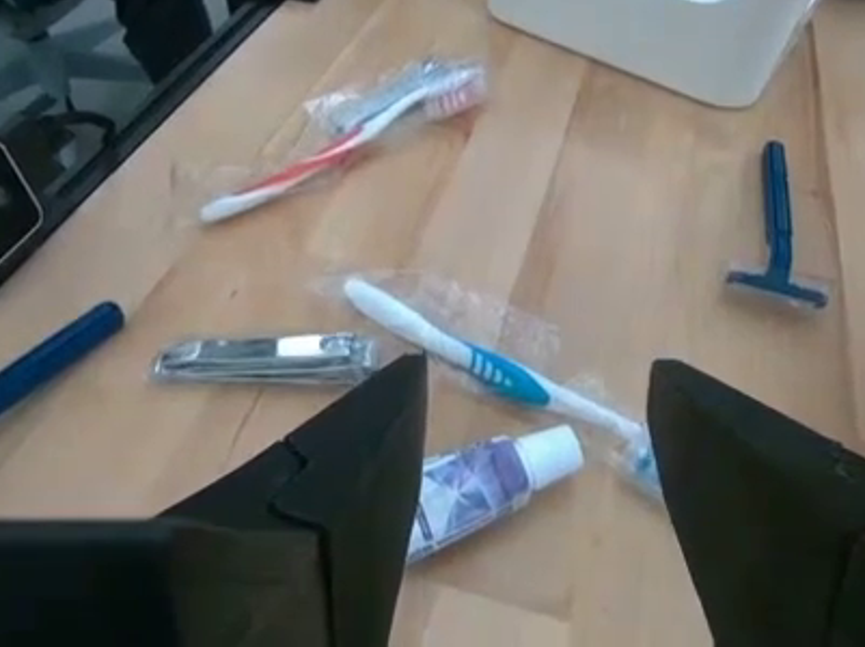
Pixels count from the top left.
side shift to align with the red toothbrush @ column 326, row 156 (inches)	left: 3.4
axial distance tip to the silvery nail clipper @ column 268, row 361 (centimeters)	12.6
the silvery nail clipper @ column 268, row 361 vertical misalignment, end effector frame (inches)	down: 2.5
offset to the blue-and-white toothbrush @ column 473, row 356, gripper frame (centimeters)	left: 1.5, down: 6.7 and forward: 13.4
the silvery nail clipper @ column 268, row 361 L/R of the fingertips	left
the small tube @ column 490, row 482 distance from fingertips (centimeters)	11.6
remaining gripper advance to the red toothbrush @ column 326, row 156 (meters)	0.231
